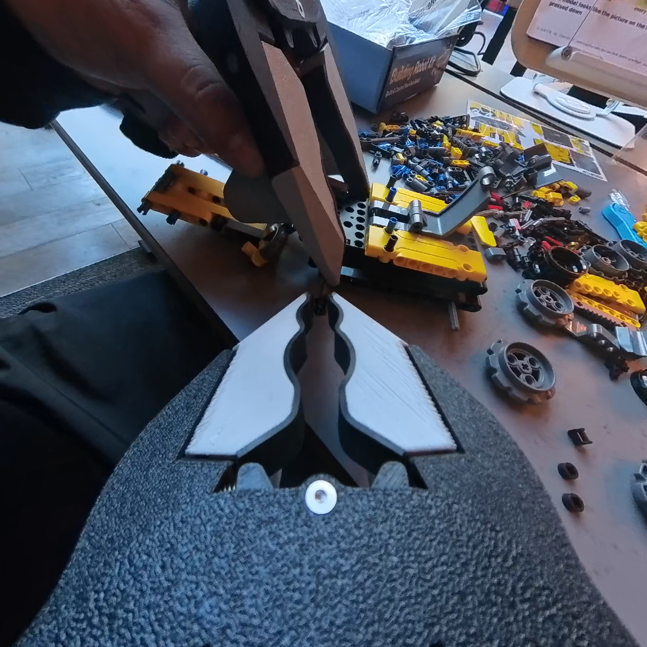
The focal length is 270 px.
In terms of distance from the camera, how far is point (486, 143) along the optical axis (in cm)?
33.0

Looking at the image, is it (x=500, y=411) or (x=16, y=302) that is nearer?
(x=500, y=411)

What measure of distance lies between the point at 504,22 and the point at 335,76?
2192mm

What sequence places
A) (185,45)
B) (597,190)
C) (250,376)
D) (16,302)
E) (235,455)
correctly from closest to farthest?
(235,455), (250,376), (185,45), (597,190), (16,302)

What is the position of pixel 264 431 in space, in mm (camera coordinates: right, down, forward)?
(-15, 27, 68)

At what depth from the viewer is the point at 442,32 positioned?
335 millimetres

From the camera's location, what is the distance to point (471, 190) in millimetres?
164

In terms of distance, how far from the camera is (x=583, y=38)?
1.143 ft

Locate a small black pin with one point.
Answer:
[318, 306]

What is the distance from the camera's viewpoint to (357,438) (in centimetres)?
7.1

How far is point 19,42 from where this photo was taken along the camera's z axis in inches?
4.51

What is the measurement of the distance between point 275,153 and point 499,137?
40.1 centimetres

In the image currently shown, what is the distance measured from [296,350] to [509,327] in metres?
0.163

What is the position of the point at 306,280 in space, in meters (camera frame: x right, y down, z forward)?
(-0.011, -0.028, 0.179)

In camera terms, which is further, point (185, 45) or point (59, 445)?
point (59, 445)

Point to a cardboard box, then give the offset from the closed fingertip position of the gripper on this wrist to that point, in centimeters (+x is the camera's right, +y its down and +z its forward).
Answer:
(402, 70), offset (8.9, -26.8, 14.9)

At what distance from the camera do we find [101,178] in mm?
203

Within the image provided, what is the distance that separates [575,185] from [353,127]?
0.978ft

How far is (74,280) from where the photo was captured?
2.931 feet
